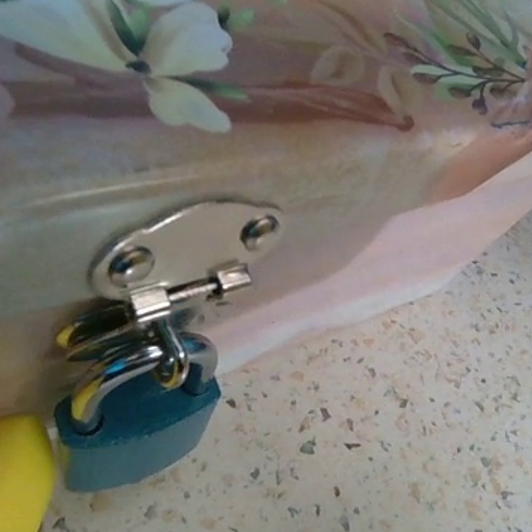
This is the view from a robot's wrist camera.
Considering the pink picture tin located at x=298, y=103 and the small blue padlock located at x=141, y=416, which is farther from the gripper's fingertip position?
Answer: pink picture tin
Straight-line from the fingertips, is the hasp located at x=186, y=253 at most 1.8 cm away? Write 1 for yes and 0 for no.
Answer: 0
